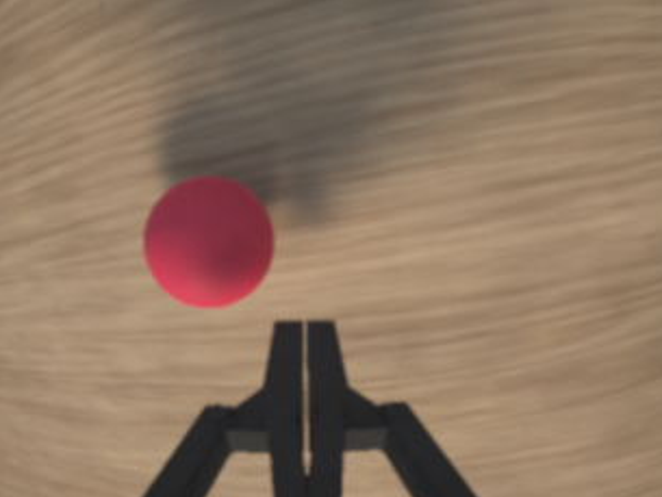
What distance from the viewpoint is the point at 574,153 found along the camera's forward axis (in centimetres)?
12.4

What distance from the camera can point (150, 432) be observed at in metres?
0.248

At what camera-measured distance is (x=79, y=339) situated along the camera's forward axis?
0.206m

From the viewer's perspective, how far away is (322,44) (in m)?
0.116

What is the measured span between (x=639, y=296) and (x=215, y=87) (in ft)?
0.564

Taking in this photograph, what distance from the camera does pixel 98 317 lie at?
0.632 ft

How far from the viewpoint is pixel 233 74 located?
12.3 centimetres

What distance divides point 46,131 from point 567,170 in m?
0.179

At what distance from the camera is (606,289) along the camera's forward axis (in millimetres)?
152

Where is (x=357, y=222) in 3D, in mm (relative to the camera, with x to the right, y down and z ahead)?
(8, -8, 147)

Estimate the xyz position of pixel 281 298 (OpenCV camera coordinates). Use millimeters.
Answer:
(-19, 19, 170)

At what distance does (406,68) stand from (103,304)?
0.161 m

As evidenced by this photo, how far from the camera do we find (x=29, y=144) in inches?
5.66

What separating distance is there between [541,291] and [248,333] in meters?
0.115
